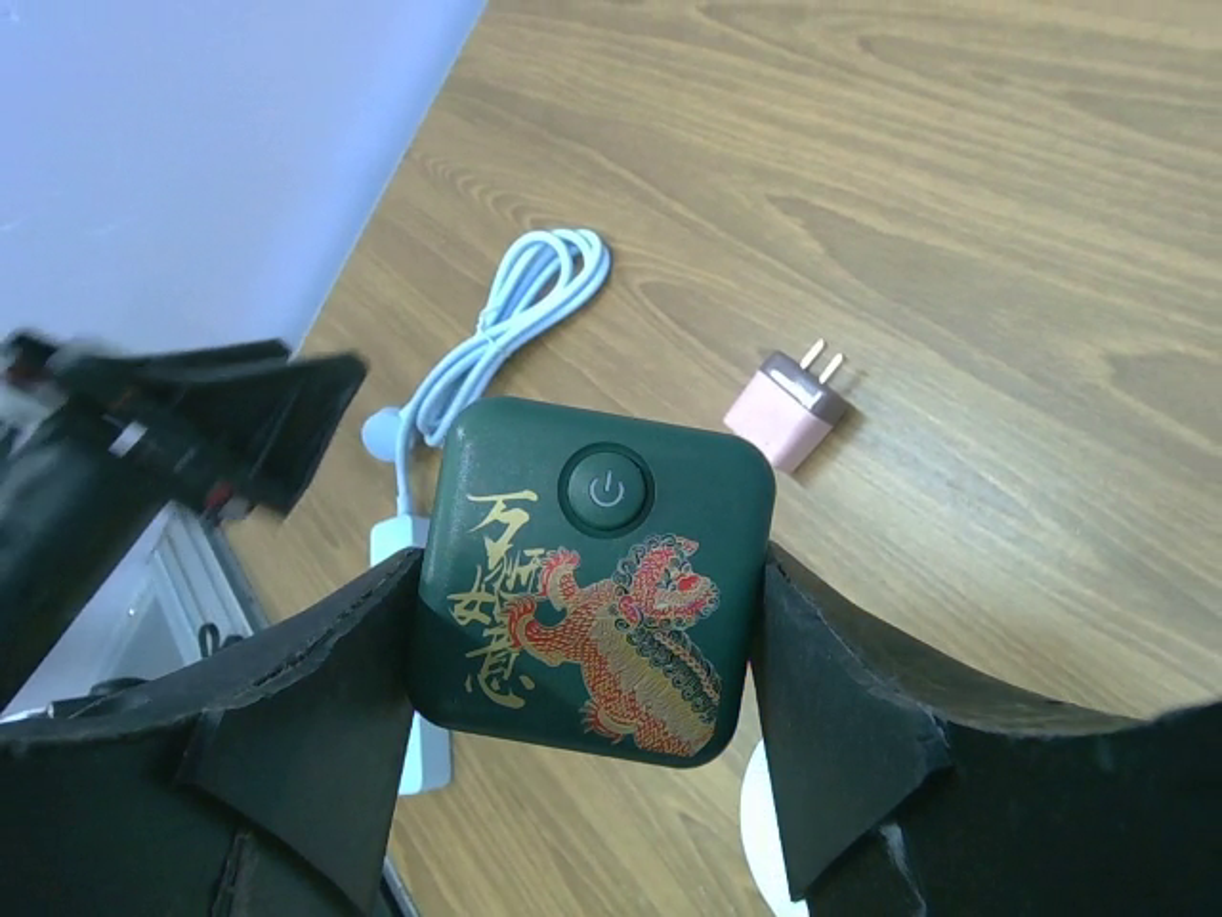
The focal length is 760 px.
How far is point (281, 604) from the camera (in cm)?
61.8
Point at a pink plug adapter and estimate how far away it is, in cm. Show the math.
Location: (787, 409)
Opposite edges: (760, 369), (829, 429)
Span in pixels = √((829 - 760)² + (429 - 369)²) = 91 px
Real span ≈ 4.4 cm
Depth = focal length · real span / span in pixels = 760 · 4.4 / 91 = 36.7 cm
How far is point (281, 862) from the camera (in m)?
0.082
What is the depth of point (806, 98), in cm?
41.2
